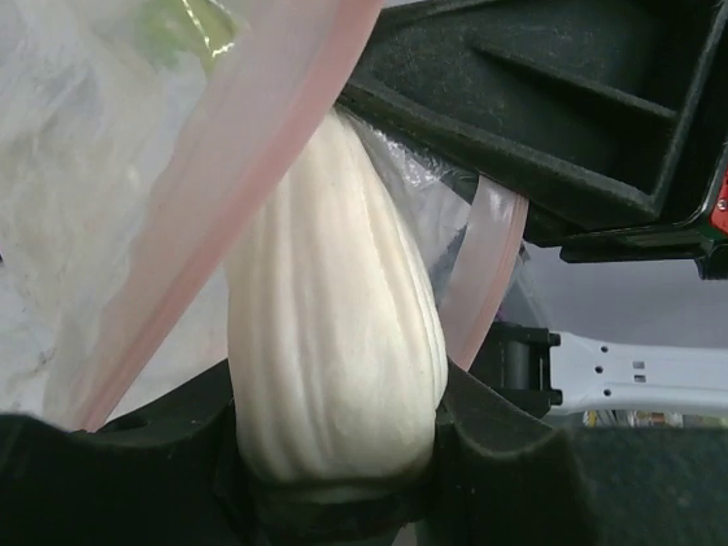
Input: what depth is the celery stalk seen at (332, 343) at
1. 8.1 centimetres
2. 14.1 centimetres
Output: 1
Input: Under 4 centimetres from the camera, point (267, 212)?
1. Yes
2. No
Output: 2
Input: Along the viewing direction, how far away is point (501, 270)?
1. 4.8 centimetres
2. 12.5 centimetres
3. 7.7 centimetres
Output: 2
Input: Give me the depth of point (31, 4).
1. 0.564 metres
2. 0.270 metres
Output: 2
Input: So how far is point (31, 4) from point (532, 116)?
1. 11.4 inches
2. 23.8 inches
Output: 1
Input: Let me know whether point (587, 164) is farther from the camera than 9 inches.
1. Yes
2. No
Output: 2
